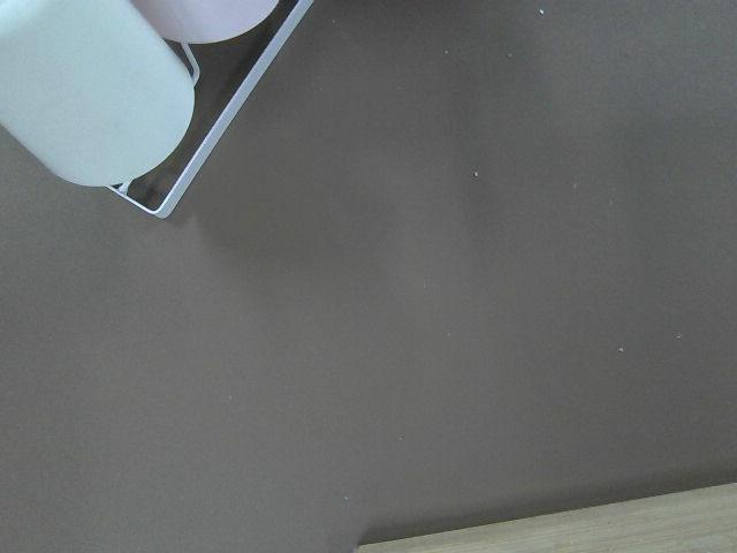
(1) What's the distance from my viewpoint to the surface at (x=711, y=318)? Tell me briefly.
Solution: Maybe 32.0 cm.
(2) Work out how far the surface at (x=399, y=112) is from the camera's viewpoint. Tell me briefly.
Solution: About 32.7 cm from the camera.
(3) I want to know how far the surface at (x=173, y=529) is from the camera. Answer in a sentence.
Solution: I'd estimate 30.8 cm.
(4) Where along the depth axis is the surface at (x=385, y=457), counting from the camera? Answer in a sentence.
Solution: It's roughly 31.2 cm from the lens.
